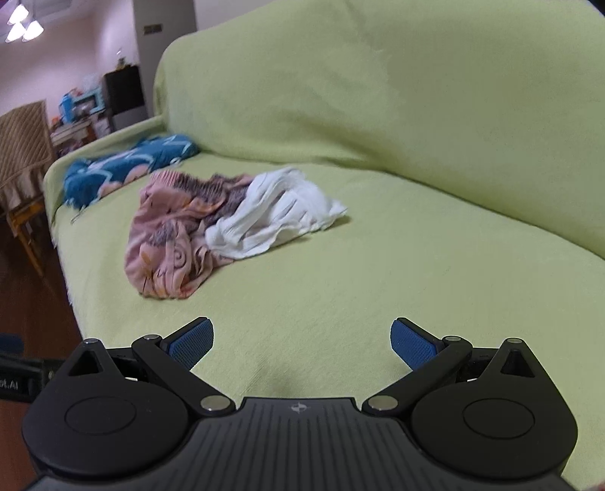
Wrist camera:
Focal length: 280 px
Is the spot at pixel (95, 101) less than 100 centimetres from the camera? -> No.
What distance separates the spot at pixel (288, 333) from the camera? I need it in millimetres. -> It's roughly 226 millimetres from the lens.
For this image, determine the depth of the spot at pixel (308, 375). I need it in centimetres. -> The camera is 19.3 centimetres from the spot at pixel (308, 375).
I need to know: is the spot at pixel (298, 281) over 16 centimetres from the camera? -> Yes.
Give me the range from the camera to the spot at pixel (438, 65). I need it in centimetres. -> The spot at pixel (438, 65) sits about 30.0 centimetres away.
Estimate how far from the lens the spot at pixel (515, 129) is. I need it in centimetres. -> 27.0 centimetres from the camera.
